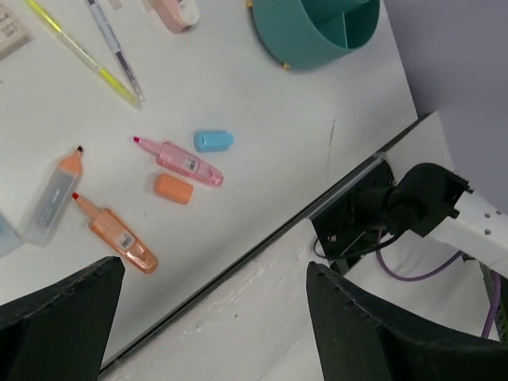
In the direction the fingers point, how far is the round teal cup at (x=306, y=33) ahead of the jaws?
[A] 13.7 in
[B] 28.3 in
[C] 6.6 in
A
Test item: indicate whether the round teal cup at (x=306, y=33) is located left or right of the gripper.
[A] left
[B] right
B
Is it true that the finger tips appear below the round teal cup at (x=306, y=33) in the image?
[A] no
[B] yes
B
